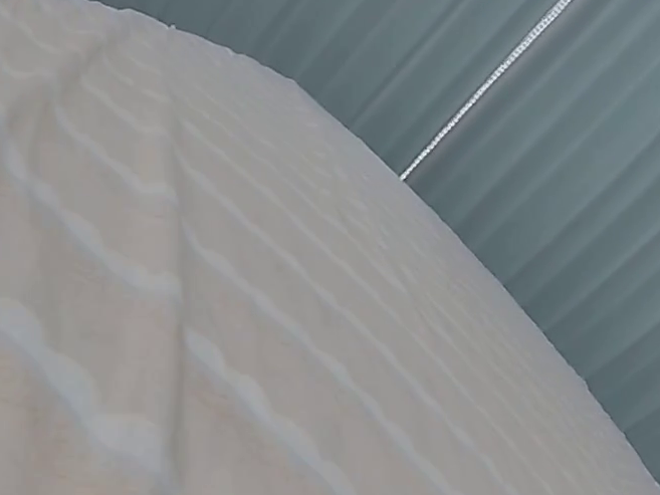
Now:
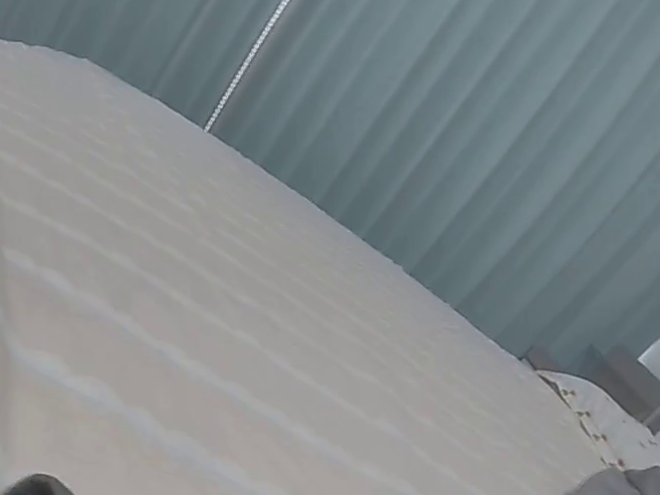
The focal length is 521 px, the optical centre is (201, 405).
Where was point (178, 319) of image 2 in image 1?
[392, 473]
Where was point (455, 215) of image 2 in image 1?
[649, 329]
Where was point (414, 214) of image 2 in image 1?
[608, 315]
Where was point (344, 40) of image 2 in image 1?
[569, 111]
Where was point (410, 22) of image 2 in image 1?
[643, 106]
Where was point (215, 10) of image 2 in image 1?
[436, 52]
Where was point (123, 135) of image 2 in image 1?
[331, 173]
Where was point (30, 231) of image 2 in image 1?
[223, 303]
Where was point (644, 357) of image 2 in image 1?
out of view
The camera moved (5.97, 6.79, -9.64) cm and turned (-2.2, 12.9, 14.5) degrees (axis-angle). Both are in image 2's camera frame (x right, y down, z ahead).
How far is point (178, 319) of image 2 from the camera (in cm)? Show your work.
Same point in image 1: (392, 473)
Lens distortion: too large to triangulate
Depth ~ 37.0 cm
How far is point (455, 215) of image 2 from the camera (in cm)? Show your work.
Same point in image 1: (649, 329)
Lens distortion: too large to triangulate
Depth ~ 144.9 cm
